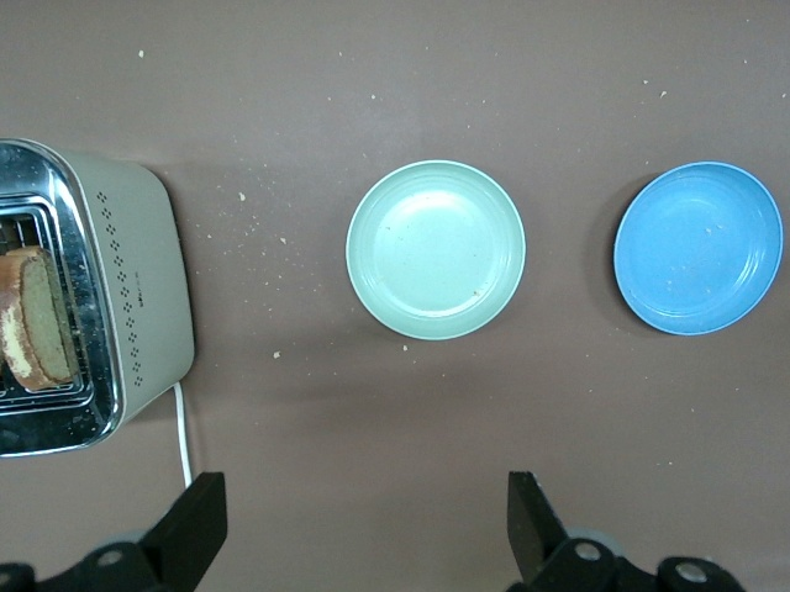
(1) If someone slid the toaster over to the slice, would it travel up or down in the frame?
Solution: down
(2) Would the slice need to be nudged right or left to be horizontally centred in the image?
Solution: right
(3) The toaster to the right of the gripper?
Solution: no
